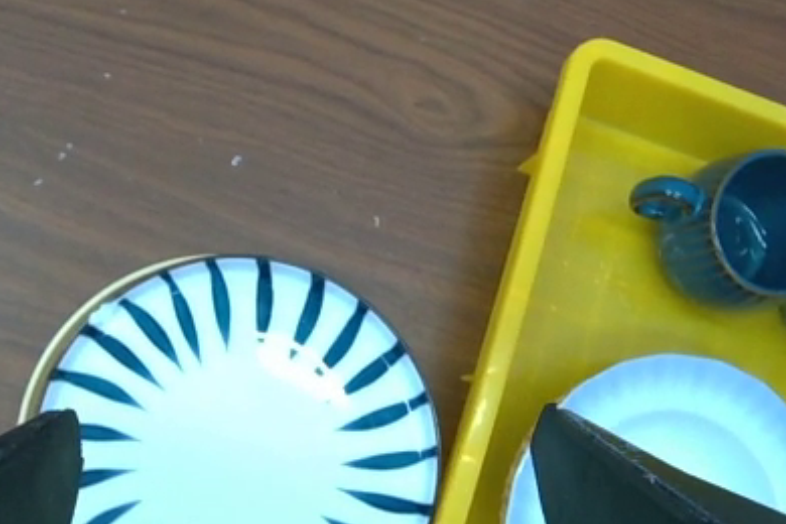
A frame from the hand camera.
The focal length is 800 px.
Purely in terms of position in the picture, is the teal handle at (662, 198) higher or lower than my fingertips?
Higher.
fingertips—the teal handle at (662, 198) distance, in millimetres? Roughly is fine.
336 millimeters.
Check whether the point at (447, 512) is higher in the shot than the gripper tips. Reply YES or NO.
NO.
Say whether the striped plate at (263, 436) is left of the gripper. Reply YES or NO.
YES.
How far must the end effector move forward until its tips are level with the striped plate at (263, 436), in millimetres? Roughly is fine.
135 millimeters.
